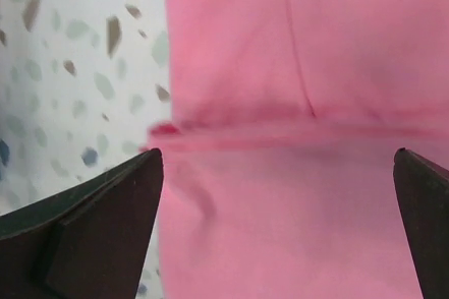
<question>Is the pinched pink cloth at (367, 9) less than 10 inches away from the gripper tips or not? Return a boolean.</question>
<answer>true</answer>
